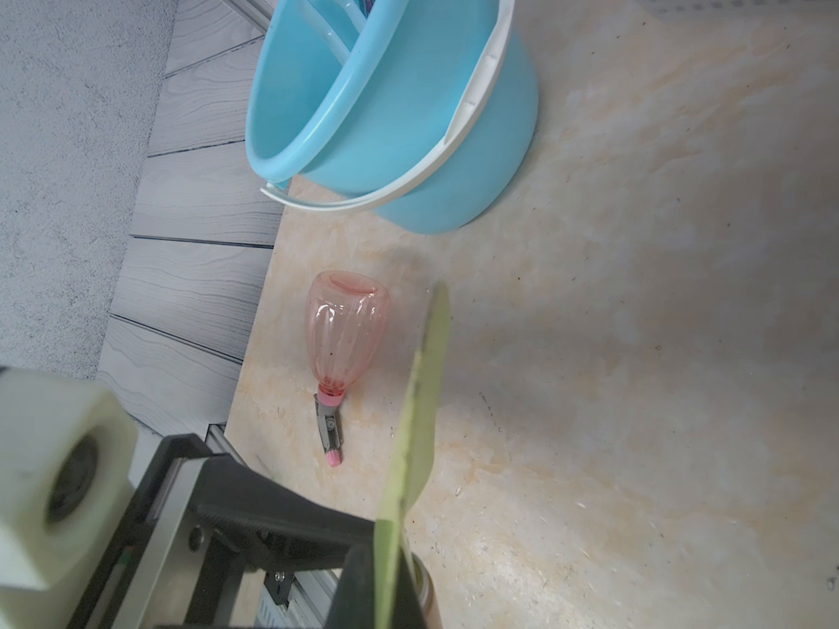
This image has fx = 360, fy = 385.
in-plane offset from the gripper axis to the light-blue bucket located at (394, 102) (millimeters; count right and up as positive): [10, 112]
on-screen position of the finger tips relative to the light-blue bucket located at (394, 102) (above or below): below
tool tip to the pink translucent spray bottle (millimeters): 267
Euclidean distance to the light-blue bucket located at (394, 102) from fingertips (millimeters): 221
